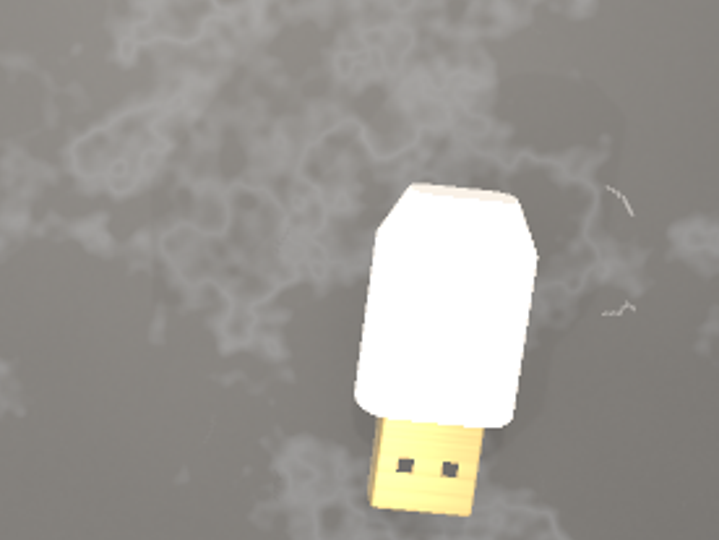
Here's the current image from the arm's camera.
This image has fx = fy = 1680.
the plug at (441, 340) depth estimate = 0.194 metres
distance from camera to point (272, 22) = 0.192 metres
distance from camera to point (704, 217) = 0.204 metres
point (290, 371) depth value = 0.203 metres
